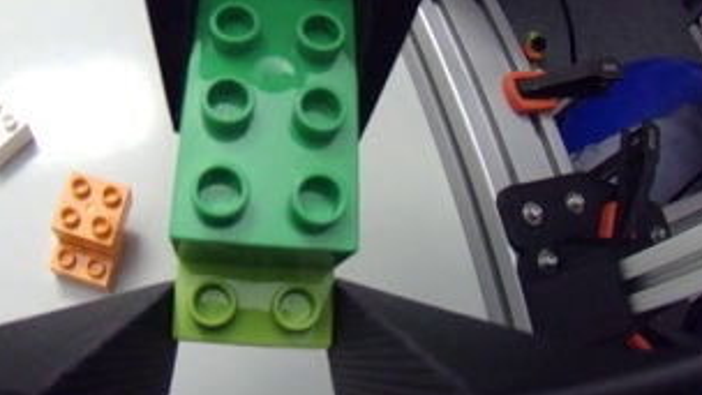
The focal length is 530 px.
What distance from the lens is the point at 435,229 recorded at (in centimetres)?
32.8

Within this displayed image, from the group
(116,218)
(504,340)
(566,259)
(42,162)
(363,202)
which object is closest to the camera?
(504,340)

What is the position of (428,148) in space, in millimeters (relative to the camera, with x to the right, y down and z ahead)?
(52, -31, 348)

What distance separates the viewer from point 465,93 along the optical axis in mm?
325

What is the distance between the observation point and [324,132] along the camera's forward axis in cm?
8.9

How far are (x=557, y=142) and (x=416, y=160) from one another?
3.90 inches

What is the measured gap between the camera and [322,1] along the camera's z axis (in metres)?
0.099

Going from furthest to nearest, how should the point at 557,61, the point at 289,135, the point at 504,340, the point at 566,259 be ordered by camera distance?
the point at 557,61, the point at 566,259, the point at 289,135, the point at 504,340

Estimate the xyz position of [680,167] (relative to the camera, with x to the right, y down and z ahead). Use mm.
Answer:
(514, -32, 695)

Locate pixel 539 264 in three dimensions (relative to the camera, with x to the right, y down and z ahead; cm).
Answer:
(11.0, 3.9, 28.9)

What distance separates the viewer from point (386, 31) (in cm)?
9.5

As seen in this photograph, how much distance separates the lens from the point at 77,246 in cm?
23.2

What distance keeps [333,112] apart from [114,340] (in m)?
0.054

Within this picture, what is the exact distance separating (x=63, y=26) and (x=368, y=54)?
282 millimetres

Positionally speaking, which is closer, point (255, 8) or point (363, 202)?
point (255, 8)

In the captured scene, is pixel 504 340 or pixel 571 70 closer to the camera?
pixel 504 340

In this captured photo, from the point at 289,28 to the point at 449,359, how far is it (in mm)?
67

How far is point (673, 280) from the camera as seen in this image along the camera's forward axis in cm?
21.4

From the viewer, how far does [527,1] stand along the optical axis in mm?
1546

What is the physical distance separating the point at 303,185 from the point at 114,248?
178mm

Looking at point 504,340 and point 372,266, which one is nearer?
point 504,340

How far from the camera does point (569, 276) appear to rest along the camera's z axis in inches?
10.28

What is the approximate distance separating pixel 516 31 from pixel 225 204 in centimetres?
155.2
